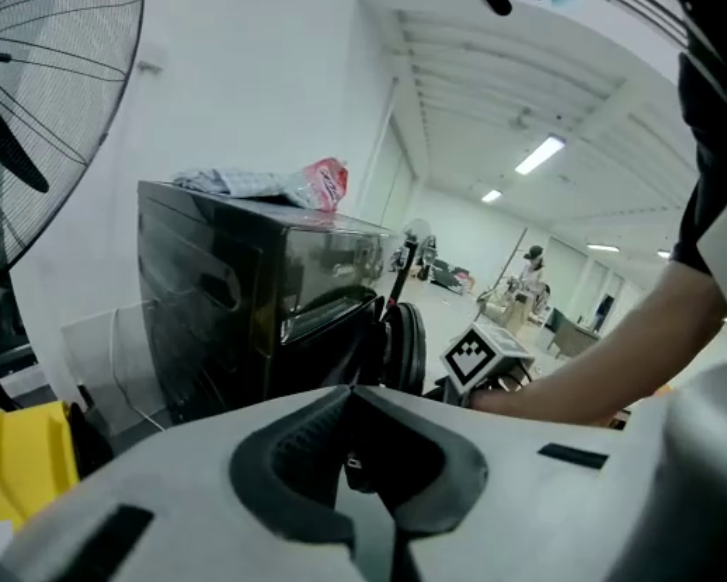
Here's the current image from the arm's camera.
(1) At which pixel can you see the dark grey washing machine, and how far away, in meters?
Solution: 253,303, 0.20 m
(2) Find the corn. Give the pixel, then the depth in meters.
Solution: No corn in this image
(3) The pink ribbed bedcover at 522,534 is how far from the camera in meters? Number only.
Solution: Pink ribbed bedcover not found
